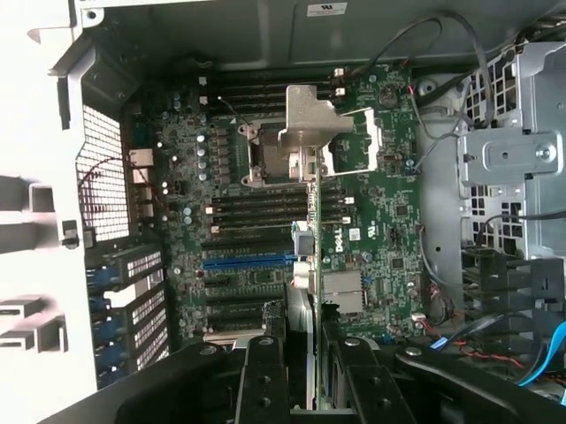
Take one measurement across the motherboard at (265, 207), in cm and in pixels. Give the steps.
True size ≈ 30.2 cm
Opposite edges: (139, 212), (418, 202)
Size in pixels = √((418 - 139)² + (212 - 202)²) = 279 px
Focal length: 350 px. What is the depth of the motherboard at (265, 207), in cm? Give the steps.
Depth = focal length × true size / size in pixels = 350 × 30.2 / 279 = 37.9 cm
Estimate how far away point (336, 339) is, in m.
0.113
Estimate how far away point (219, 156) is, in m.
0.374
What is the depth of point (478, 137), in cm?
30.3
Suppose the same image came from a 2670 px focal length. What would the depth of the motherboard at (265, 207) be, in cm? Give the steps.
Depth = focal length × true size / size in pixels = 2670 × 30.2 / 279 = 289.0 cm
